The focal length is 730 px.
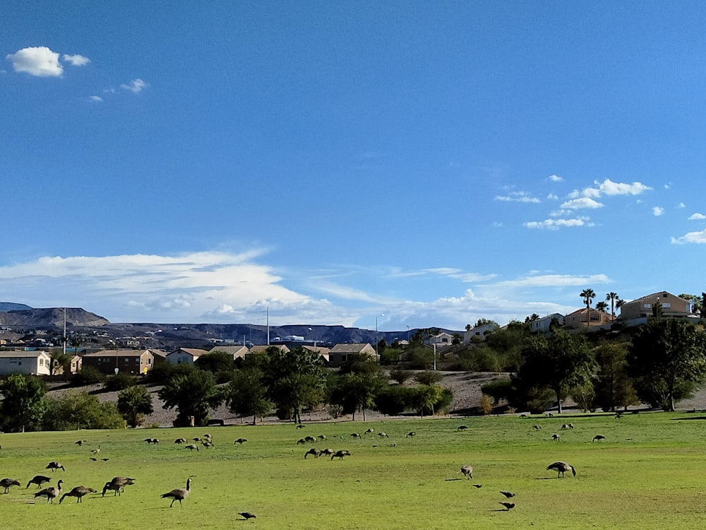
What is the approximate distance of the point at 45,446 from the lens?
5712 centimetres

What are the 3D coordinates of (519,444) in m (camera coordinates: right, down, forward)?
(10.27, 11.01, 45.12)

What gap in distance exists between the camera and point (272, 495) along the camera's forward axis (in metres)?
25.1

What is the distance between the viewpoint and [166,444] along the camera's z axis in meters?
54.8

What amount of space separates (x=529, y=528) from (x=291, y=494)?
9.82 metres

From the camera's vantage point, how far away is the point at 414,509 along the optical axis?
21375mm

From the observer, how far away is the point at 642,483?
25.7 metres

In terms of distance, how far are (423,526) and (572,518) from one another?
4.05 m

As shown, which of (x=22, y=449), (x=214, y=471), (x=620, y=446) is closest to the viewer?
(x=214, y=471)

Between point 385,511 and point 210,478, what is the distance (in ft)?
40.9

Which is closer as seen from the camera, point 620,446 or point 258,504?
point 258,504

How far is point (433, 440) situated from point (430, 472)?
20.4 metres

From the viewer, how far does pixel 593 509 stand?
20594 millimetres

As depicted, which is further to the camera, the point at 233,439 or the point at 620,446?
the point at 233,439

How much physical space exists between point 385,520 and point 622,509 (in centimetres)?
674

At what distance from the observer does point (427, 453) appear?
40906 mm

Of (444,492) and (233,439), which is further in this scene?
(233,439)

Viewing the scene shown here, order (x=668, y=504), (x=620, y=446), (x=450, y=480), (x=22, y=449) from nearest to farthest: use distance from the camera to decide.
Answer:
(x=668, y=504) < (x=450, y=480) < (x=620, y=446) < (x=22, y=449)

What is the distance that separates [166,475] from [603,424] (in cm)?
4294

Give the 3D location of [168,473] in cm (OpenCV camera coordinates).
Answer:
(-842, 951, 3344)

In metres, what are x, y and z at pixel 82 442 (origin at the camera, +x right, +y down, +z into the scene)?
(-22.18, 14.53, 60.25)

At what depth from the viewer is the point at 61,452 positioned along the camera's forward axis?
5034 cm

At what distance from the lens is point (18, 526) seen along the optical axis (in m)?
20.0
